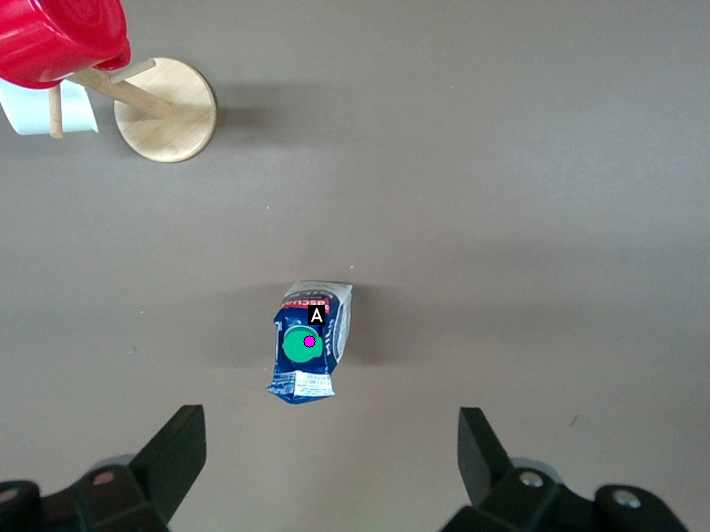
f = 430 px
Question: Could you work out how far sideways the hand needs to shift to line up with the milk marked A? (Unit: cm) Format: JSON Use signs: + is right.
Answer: {"right_cm": -3.5}

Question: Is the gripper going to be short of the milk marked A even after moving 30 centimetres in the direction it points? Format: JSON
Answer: {"result": false}

